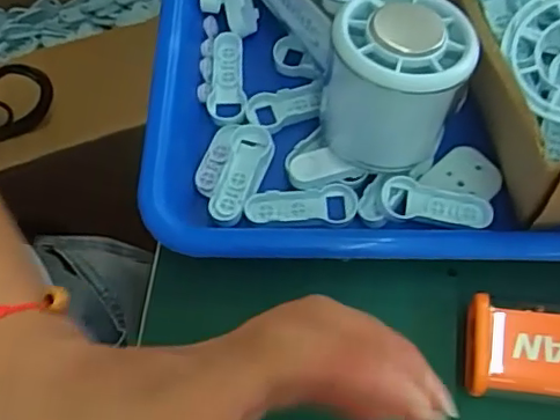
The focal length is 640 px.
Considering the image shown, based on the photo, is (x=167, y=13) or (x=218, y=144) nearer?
(x=218, y=144)

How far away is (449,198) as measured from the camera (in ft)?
0.938

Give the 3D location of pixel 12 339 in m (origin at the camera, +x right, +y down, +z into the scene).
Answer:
(-0.092, 0.044, 0.224)

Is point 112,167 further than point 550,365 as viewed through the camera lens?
Yes

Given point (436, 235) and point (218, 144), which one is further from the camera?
point (218, 144)

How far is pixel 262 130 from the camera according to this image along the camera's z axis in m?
0.306

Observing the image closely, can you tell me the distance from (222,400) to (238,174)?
14.0 cm

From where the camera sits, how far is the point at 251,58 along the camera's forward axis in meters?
0.325

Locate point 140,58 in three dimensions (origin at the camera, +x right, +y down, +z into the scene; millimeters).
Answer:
(-136, -148, 632)

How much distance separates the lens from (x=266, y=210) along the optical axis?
0.297 meters

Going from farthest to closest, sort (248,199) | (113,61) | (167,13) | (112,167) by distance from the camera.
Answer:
(113,61) > (112,167) > (167,13) > (248,199)

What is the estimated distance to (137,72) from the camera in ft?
2.058

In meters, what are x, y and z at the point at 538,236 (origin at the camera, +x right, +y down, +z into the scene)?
(0.106, 0.011, 0.262)

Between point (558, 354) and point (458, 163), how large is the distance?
0.099m

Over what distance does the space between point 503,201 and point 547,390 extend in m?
0.088

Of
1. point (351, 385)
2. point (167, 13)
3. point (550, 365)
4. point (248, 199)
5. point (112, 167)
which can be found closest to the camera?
point (351, 385)

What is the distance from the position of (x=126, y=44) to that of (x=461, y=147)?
16.95 inches

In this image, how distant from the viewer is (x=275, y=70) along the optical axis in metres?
0.318

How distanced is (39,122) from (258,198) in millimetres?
308

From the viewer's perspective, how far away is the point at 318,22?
11.04 inches

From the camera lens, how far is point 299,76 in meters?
0.320

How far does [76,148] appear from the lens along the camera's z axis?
514 mm

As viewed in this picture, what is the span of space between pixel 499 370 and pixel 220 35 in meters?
0.206
